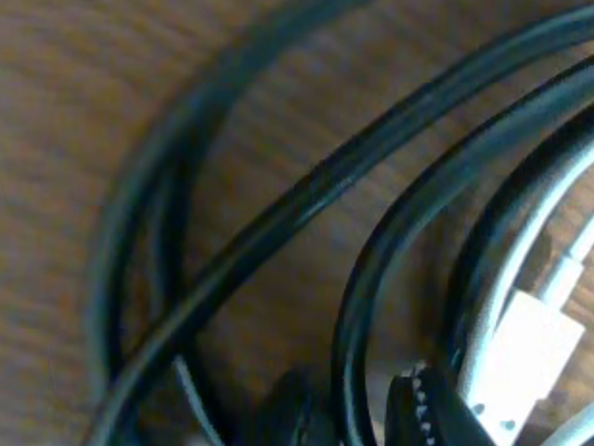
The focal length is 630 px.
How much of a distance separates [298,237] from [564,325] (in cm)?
5.4

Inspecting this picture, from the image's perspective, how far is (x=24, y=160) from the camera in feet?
0.255

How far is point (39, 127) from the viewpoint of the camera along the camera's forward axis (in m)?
0.077

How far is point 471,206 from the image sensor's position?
0.315ft

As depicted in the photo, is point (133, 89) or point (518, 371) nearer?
point (133, 89)

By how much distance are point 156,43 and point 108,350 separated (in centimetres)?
4.0

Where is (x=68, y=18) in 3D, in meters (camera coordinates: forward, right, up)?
(0.074, -0.026, 0.024)

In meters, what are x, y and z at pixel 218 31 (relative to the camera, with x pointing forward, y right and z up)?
(0.080, -0.010, 0.024)

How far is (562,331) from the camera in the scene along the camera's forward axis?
110mm

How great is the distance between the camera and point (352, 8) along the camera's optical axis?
0.084 m

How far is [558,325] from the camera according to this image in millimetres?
110

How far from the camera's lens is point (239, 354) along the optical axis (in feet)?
0.310

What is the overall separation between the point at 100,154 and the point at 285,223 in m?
0.025

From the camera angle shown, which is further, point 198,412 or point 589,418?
point 589,418

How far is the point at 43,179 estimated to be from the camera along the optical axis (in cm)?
7.9

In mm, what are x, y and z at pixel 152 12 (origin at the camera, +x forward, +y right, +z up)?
(77, -17, 26)

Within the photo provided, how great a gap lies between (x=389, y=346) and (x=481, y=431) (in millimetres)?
30

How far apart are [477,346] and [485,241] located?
0.060ft

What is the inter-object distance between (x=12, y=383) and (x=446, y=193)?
0.064 m

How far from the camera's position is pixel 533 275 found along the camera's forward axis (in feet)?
0.347

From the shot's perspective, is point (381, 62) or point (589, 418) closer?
point (381, 62)
